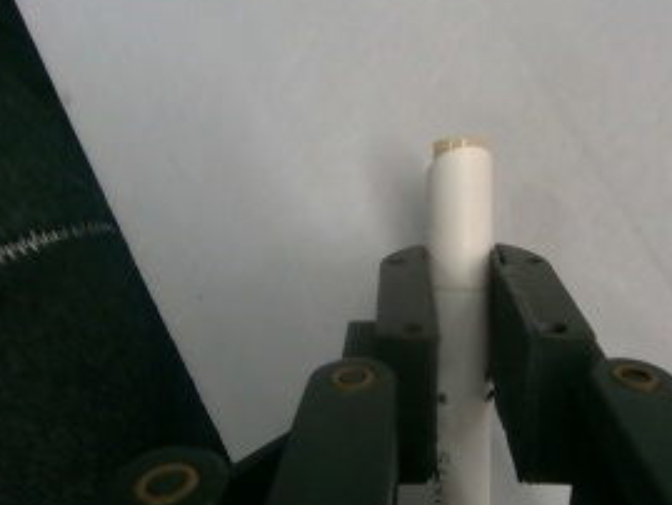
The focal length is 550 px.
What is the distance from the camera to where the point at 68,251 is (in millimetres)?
155

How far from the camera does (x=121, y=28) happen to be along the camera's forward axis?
0.513 ft

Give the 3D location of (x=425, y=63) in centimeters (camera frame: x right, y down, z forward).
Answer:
(2.3, -4.8, 13.8)

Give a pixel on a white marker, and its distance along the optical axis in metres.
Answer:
(458, 218), 0.094 metres

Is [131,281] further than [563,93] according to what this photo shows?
Yes

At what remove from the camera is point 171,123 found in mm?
149

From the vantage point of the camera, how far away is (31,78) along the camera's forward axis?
0.169 metres

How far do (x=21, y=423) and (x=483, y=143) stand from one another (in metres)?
0.137

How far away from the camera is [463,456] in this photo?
0.092 m

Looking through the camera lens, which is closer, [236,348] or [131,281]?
[236,348]

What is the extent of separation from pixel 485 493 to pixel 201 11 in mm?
138

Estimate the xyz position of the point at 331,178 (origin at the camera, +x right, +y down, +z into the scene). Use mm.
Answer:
(-1, -19, 139)

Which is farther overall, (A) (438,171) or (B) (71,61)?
(B) (71,61)

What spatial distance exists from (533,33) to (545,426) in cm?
10.3

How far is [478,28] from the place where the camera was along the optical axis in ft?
0.449

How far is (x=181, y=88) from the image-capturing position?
15.0 cm

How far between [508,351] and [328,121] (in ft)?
0.270

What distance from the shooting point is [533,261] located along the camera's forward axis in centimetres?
9.2
